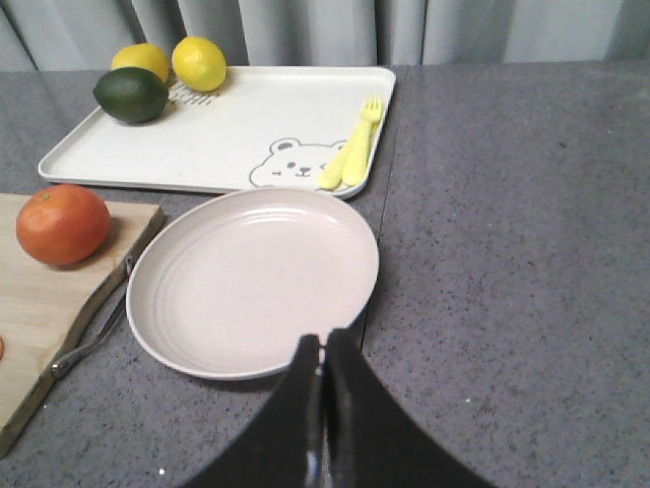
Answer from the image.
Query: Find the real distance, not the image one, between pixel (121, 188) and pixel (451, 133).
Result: 0.365 m
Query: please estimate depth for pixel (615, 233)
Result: 0.415 m
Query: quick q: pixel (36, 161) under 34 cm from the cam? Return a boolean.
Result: false
